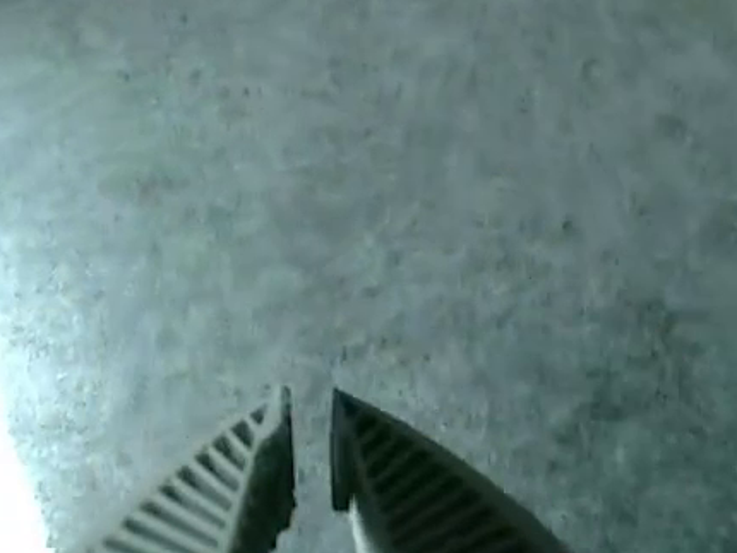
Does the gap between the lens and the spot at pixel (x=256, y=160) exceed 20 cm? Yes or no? Yes
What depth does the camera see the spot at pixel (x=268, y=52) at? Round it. 38 cm
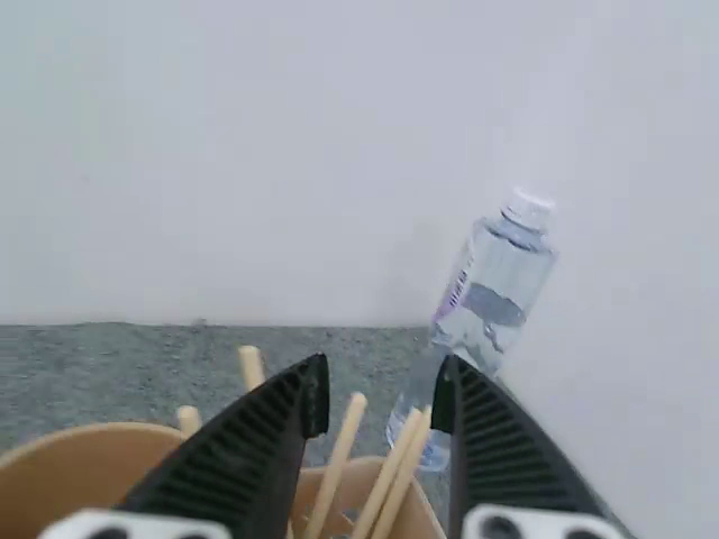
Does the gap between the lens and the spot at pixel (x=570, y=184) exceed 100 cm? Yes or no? No
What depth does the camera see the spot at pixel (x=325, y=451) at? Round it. 40 cm
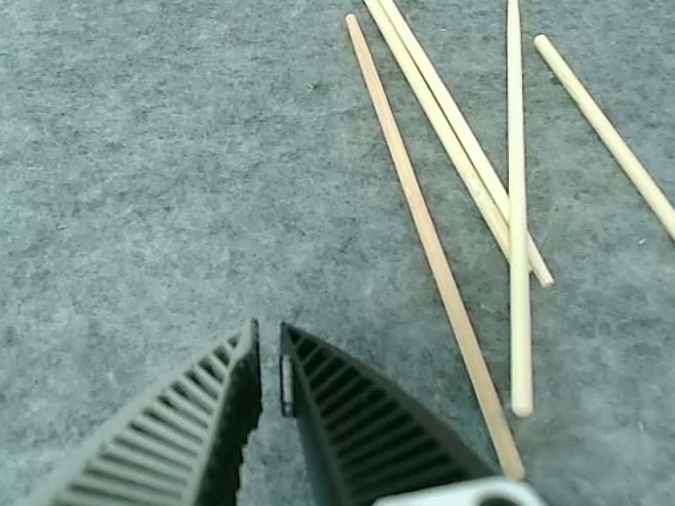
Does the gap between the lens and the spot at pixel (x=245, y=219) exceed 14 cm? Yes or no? Yes
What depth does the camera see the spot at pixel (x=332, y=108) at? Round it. 24 cm
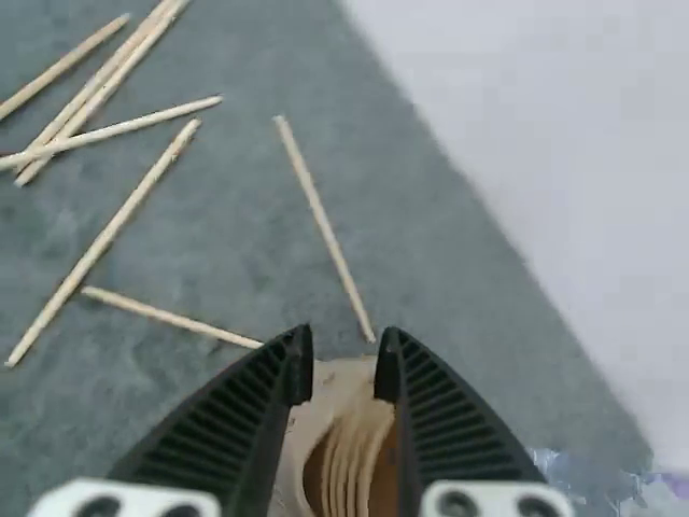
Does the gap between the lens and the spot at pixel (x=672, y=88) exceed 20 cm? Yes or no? Yes
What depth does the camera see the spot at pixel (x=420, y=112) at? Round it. 49 cm
